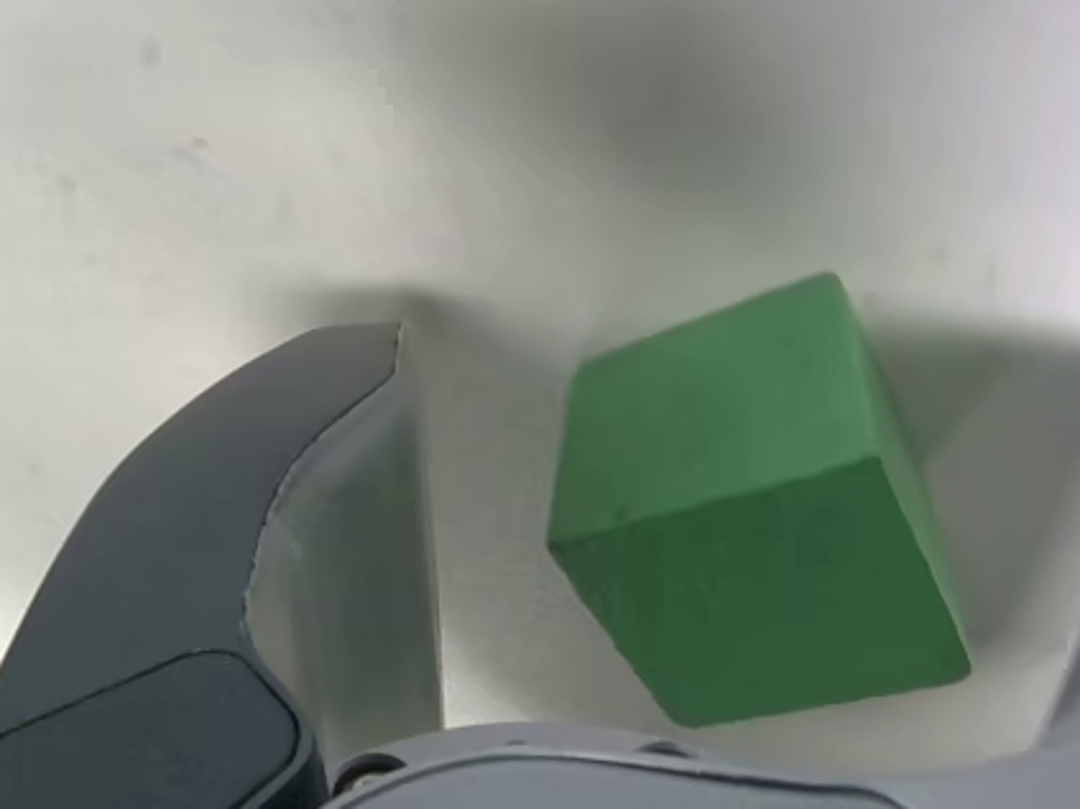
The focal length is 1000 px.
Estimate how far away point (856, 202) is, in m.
0.13
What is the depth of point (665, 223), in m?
0.14
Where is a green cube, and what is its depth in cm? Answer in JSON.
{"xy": [818, 539], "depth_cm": 11.4}
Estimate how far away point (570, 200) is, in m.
0.14
